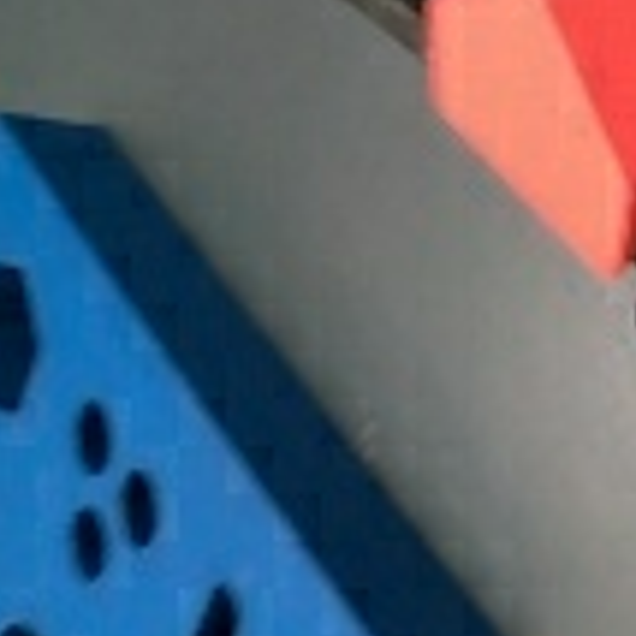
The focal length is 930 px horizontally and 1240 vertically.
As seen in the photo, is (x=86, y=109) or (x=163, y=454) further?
(x=86, y=109)

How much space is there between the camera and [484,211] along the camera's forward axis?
0.28m

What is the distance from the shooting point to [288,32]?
0.32 metres

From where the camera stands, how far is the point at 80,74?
0.39m

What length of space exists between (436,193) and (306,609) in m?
0.10

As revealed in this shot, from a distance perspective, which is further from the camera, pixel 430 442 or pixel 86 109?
pixel 86 109

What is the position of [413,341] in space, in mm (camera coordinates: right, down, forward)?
(31, 5, 295)

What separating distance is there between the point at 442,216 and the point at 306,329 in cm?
6.1

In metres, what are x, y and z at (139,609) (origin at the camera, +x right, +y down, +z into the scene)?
(-0.055, 0.069, 0.302)

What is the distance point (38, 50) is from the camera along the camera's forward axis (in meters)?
0.41

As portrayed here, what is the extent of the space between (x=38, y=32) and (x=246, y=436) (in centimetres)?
19.7

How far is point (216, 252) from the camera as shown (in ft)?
1.14

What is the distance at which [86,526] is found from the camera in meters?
0.33

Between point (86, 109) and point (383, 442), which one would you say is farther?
point (86, 109)

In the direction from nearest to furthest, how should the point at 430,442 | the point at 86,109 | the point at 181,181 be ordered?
1. the point at 430,442
2. the point at 181,181
3. the point at 86,109

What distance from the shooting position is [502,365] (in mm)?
276

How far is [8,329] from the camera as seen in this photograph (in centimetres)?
36.9

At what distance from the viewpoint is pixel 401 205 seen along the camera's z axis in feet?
0.97

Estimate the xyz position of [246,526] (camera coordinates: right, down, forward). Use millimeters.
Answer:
(-20, 45, 274)

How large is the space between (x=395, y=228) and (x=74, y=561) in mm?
136

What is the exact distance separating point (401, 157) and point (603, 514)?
10.3cm

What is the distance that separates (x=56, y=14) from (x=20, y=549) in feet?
0.55

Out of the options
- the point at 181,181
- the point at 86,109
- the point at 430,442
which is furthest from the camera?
the point at 86,109
